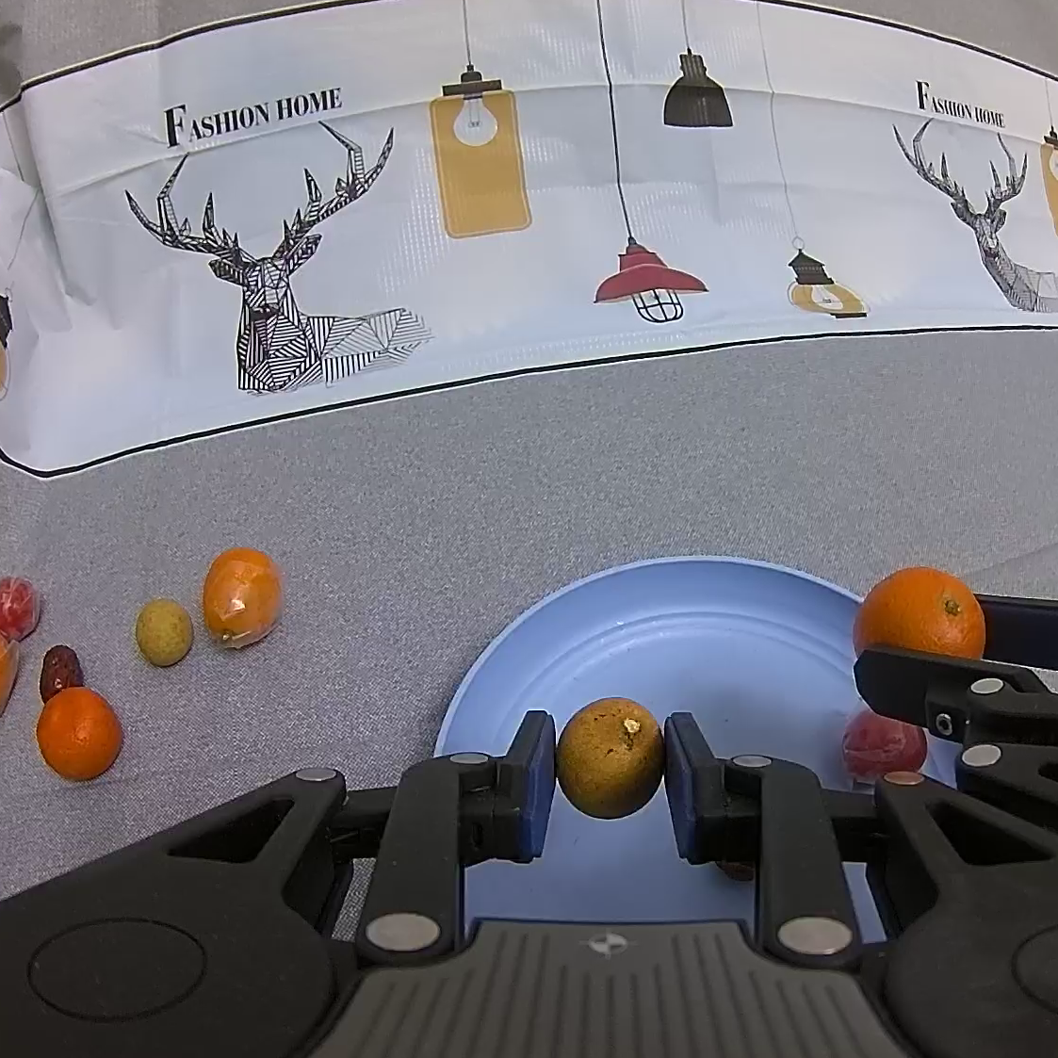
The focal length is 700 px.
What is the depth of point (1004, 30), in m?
0.486
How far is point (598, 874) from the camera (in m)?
0.216
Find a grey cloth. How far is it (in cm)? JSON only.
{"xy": [634, 456], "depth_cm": 36.1}
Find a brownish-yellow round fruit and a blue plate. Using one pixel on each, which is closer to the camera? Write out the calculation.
Brownish-yellow round fruit: at (610, 759), depth: about 13.7 cm
Blue plate: at (690, 609), depth: about 28.2 cm
Comparison: 13.7 < 28.2
Answer: brownish-yellow round fruit
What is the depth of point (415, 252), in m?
0.424
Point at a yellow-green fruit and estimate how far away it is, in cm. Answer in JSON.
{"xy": [164, 629], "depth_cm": 24.5}
